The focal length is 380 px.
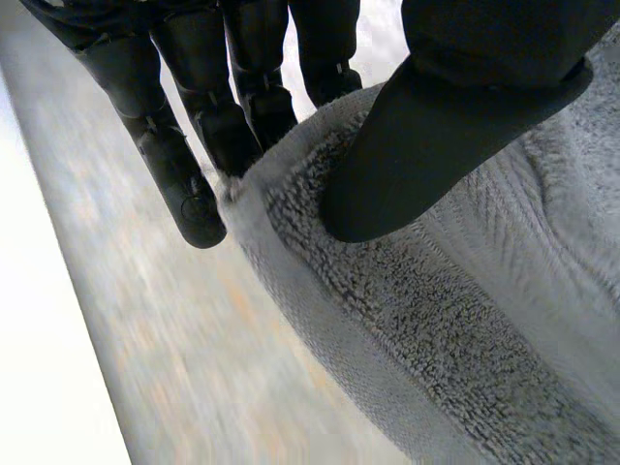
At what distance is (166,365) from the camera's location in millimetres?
536

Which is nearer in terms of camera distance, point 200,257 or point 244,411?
point 244,411

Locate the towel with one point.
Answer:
[465, 321]

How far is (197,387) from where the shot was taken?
51.7 centimetres

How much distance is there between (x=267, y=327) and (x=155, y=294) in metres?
0.188

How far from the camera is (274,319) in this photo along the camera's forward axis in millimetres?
538

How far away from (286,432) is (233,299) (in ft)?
0.632

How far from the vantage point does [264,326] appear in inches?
21.10

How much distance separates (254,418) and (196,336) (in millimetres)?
142

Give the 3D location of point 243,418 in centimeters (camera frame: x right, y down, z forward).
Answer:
(-8.7, 23.8, 49.2)

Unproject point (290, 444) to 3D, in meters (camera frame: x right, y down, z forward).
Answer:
(-0.026, 0.260, 0.471)

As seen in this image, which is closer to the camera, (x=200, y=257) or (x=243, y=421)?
(x=243, y=421)

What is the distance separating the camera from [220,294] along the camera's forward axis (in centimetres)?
56.5

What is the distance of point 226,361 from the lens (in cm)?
52.4

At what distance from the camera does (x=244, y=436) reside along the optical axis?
0.483 meters

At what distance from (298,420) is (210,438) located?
4.65 inches

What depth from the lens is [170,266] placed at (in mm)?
596
